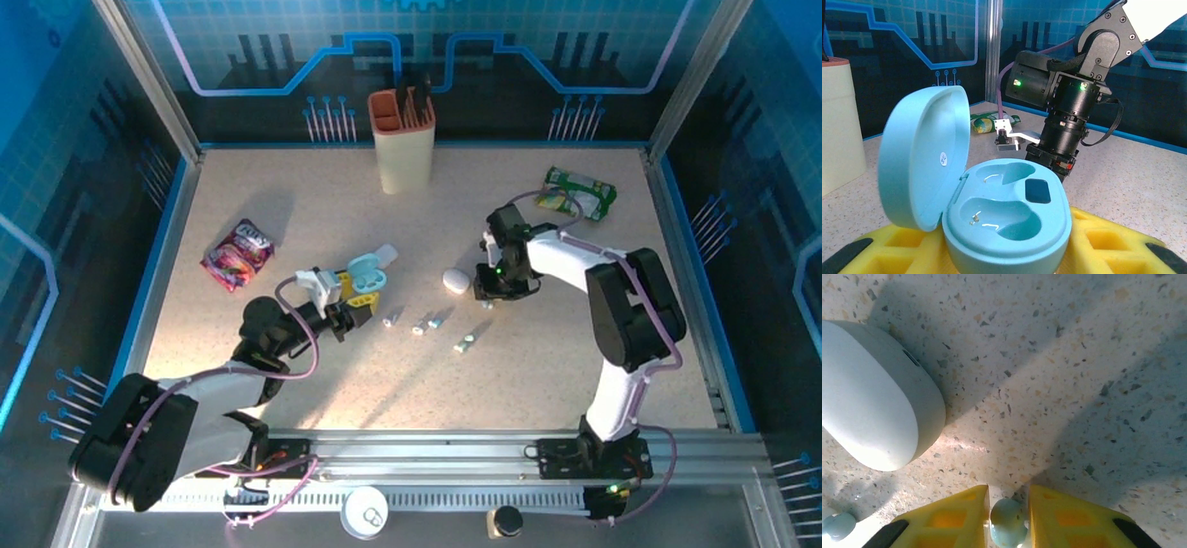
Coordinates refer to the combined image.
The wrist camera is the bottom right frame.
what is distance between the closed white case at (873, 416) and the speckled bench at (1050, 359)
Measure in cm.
6
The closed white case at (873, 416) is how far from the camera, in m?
0.07
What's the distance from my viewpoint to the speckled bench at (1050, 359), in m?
0.08
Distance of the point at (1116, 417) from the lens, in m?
0.08
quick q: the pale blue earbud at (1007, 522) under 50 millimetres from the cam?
No
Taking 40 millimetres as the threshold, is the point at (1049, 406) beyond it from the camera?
Yes
